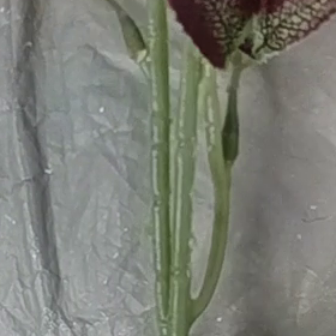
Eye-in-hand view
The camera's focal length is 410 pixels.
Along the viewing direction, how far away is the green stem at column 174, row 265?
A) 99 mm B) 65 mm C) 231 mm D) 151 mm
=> A
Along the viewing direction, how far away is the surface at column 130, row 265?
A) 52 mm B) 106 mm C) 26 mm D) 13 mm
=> B
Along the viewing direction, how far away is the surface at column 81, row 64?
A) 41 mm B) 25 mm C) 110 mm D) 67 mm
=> C
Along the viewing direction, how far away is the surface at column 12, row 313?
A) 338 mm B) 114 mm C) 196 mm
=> B
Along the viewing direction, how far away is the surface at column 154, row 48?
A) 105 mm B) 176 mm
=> A
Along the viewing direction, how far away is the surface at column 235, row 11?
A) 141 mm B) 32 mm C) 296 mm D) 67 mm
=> D
